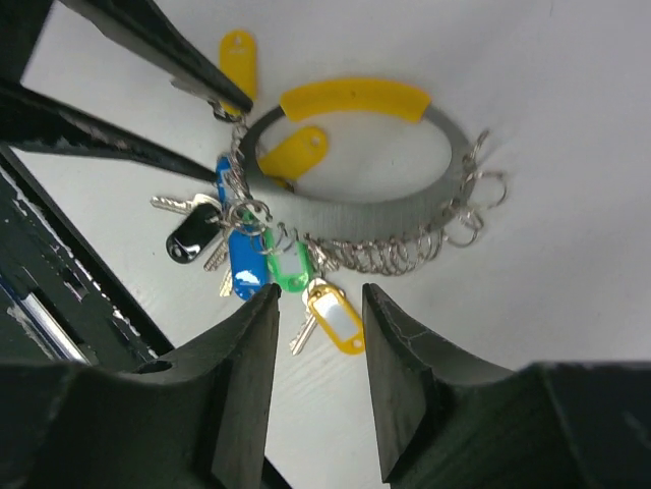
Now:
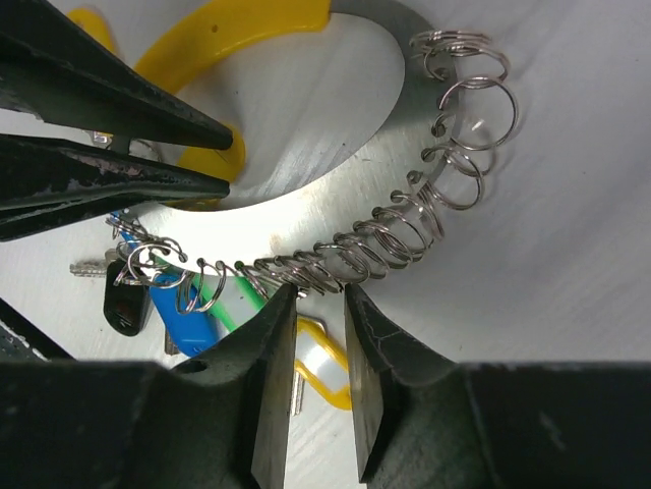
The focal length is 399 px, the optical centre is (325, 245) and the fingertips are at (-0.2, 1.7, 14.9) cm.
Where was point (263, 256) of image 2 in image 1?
[323, 236]
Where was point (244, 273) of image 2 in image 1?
[308, 241]
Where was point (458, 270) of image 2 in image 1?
[442, 280]
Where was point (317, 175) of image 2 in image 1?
[373, 198]
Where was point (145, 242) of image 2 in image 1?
[247, 198]
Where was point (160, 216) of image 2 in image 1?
[260, 183]
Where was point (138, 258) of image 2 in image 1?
[239, 208]
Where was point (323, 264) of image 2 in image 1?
[359, 251]
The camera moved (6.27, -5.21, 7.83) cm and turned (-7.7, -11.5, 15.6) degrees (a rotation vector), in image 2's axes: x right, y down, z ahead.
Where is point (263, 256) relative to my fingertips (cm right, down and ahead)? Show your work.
In image 1: (323, 236)
Lens distortion: small
Without the rotation = (323, 236) rotated by (7.7, 11.5, -15.6) degrees = (394, 171)
Disparity in x = 394 - 263 = 131 px
Pixels from centre = 394 - 325 = 69 px
Depth = (focal length * move right - pixels from centre * move ahead) / disparity = (399 * 6.27 - 69 * 7.83) / 131 = (2501.73 - 540.27) / 131 = 1961.46 / 131 = 15.0 cm
Right of the camera = (x - centre x) * depth / focal length = (263 - 325) * 15.0 / 399 = -2.3 cm
Down from the camera = (y - centre y) * depth / focal length = (256 - 245) * 15.0 / 399 = 0.4 cm
Offset = (right, down, depth) - fingertips = (-2.3, 0.4, 15.0) - (-0.2, 1.7, 14.9) = (-2.1, -1.3, 0.1) cm
Is that point where the fingertips would close? maybe
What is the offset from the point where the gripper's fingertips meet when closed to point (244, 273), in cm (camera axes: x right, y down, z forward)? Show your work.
In image 1: (308, 241)
Lens distortion: small
Without the rotation = (308, 241) rotated by (7.7, 11.5, -15.6) degrees = (380, 181)
Disparity in x = 380 - 244 = 136 px
Pixels from centre = 380 - 325 = 55 px
Depth = (focal length * move right - pixels from centre * move ahead) / disparity = (399 * 6.27 - 55 * 7.83) / 136 = (2501.73 - 430.65) / 136 = 2071.08 / 136 = 15.2 cm
Right of the camera = (x - centre x) * depth / focal length = (244 - 325) * 15.2 / 399 = -3.1 cm
Down from the camera = (y - centre y) * depth / focal length = (273 - 245) * 15.2 / 399 = 1.1 cm
Offset = (right, down, depth) - fingertips = (-3.1, 1.1, 15.2) - (-0.2, 1.7, 14.9) = (-2.9, -0.6, 0.3) cm
Is that point where the fingertips would close? maybe
